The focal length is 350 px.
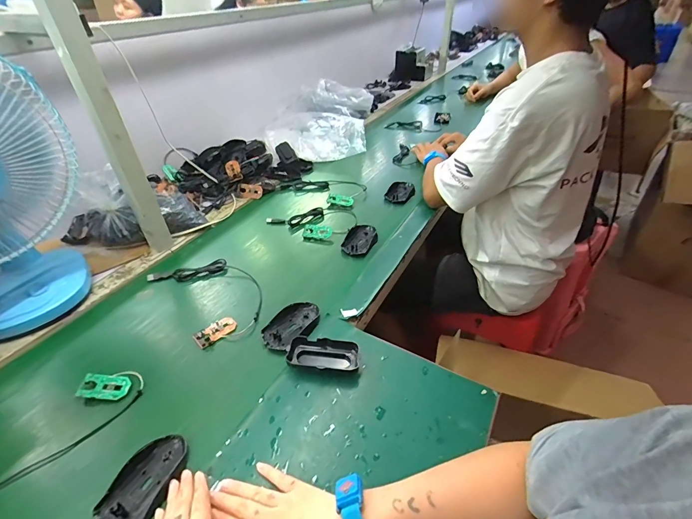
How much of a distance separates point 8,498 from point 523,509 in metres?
0.649

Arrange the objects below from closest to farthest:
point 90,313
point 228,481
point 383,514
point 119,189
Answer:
point 383,514, point 228,481, point 90,313, point 119,189

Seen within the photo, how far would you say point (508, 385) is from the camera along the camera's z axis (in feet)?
2.834

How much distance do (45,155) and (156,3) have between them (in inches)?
74.52

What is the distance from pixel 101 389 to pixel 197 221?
440 millimetres

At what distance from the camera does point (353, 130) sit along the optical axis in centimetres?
117.8

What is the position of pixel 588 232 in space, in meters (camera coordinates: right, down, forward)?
(0.863, -0.095, 1.256)

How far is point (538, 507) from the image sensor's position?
34.3 centimetres

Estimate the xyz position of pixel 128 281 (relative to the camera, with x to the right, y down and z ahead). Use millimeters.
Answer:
(-444, 45, 719)

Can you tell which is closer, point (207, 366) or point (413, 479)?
point (413, 479)

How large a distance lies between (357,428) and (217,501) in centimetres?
18.5

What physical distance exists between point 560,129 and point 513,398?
0.616 metres

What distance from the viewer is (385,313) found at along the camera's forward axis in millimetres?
1164

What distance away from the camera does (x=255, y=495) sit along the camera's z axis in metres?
0.405

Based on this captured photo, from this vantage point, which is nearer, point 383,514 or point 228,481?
point 383,514

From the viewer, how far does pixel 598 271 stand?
1313 millimetres

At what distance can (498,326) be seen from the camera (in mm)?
1372

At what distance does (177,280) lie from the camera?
723 millimetres

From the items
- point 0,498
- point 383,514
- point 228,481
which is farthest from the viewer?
point 0,498

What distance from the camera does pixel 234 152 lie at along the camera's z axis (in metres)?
1.062

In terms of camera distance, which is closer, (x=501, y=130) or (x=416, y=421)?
(x=416, y=421)

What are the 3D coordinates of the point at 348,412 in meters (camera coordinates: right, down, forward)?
(0.004, 0.214, 0.494)

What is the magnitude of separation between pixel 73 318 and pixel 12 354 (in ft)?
0.311
